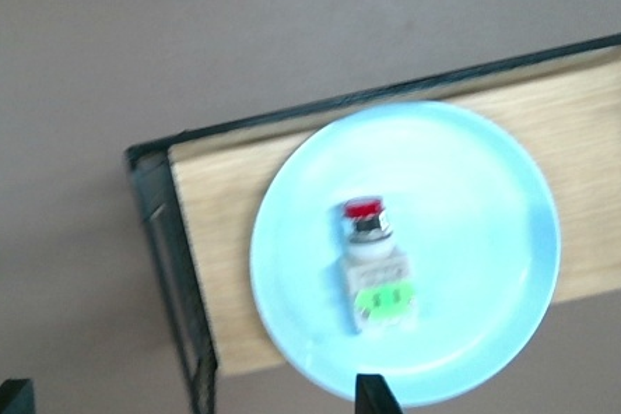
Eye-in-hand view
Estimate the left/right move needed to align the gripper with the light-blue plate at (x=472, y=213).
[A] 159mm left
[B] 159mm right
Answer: [B]
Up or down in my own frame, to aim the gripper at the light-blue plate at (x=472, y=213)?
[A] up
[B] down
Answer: [A]
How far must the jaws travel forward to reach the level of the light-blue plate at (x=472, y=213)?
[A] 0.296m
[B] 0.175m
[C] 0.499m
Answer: [B]
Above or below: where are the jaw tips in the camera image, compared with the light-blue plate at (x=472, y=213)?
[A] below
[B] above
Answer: [A]
